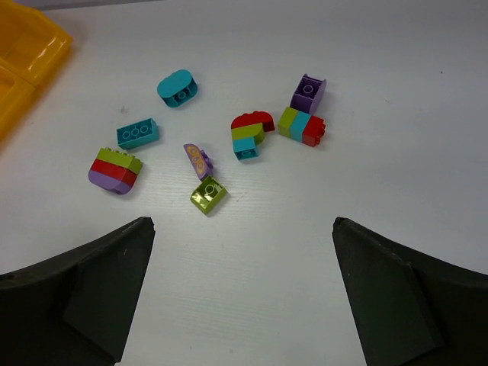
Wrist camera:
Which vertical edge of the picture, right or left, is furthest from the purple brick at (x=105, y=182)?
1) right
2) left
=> 1
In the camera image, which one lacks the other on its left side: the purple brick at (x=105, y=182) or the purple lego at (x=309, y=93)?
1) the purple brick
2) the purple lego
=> 1
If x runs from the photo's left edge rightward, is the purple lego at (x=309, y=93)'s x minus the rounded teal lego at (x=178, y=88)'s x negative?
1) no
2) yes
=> 1
